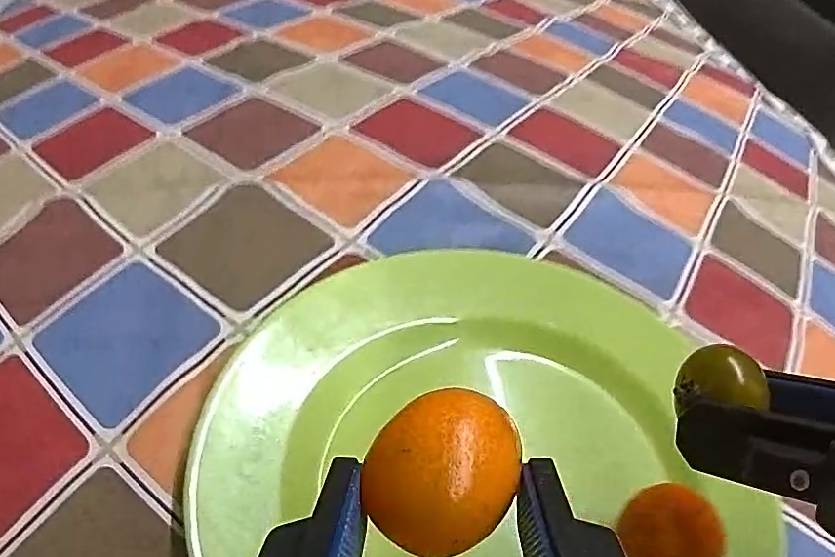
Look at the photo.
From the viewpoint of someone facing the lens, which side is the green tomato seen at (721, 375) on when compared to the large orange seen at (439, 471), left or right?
Left.
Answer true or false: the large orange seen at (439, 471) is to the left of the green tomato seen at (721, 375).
True.
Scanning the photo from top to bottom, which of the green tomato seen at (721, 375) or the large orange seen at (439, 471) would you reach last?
The large orange.
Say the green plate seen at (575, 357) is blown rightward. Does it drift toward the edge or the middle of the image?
The edge.
